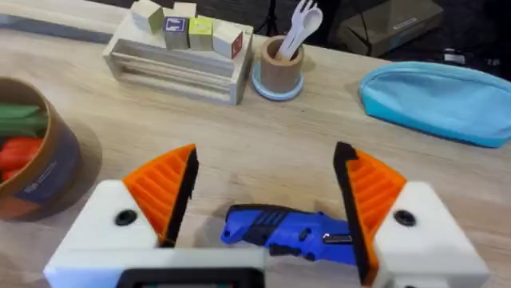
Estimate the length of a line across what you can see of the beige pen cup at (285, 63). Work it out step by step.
Actual size ≈ 5.4 cm
Edge pixels: (261, 63), (301, 64)
Size in the image = √((301 − 261)² + (64 − 63)²) = 40 px
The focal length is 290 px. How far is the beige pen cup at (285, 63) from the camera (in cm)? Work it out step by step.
Depth = focal length × actual size ÷ size in the image = 290 × 5.4 ÷ 40 = 39.1 cm
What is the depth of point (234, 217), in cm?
32.1
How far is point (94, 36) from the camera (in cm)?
46.2
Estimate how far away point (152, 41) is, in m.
0.403
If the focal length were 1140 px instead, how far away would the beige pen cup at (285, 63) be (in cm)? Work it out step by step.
Depth = focal length × actual size ÷ size in the image = 1140 × 5.4 ÷ 40 = 153.9 cm
